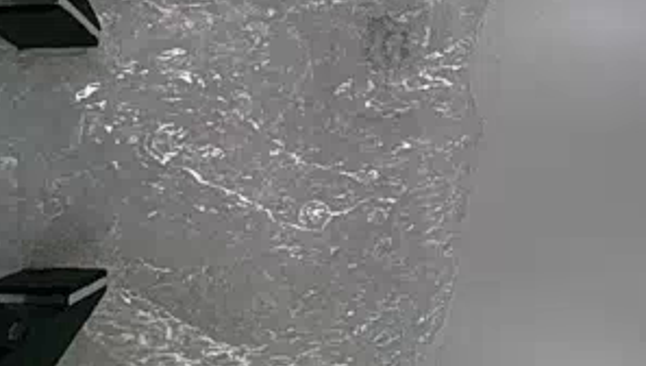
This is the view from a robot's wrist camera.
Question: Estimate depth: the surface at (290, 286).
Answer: 182 mm

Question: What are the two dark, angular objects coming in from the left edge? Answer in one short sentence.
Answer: They look like the two fingers of the gripper.

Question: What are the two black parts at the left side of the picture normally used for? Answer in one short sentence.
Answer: They are normally used to grasp and hold things.

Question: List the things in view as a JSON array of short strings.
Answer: ["upper black gripper finger", "lower black gripper finger", "grey surface with bright white flecks and lines", "plain smooth grey area"]

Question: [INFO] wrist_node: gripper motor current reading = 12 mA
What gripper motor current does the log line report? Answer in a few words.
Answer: 12 mA

